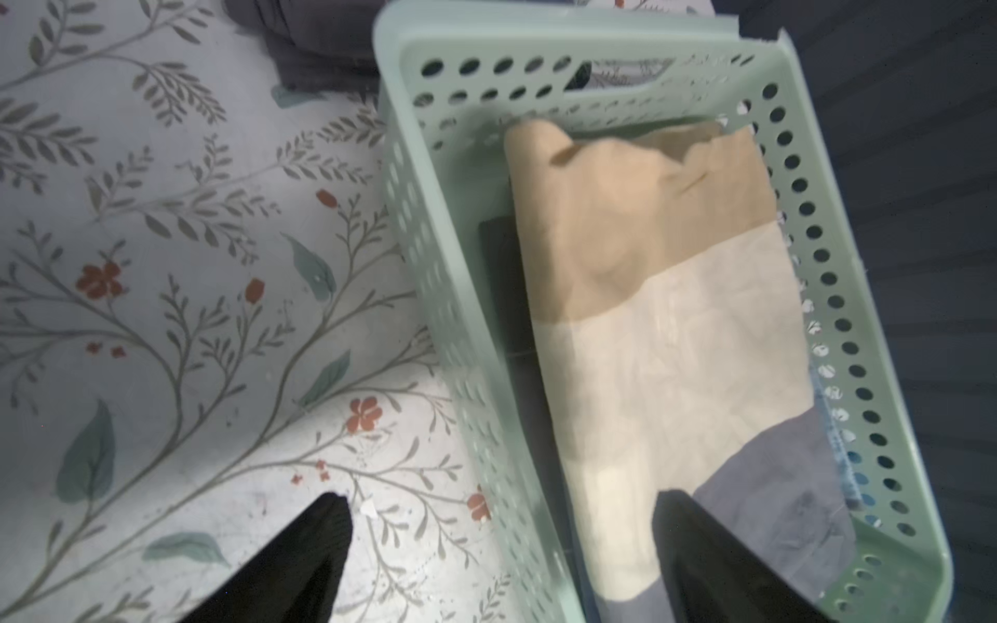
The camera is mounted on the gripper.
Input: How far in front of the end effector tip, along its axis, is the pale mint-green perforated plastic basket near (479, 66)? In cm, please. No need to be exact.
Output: 9 cm
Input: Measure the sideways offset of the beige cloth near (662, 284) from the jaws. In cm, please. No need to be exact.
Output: right: 8 cm
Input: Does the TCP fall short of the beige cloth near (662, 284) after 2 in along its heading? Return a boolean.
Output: true
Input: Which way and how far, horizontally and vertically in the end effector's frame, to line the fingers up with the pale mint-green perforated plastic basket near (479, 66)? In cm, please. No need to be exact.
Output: left: 1 cm / up: 11 cm
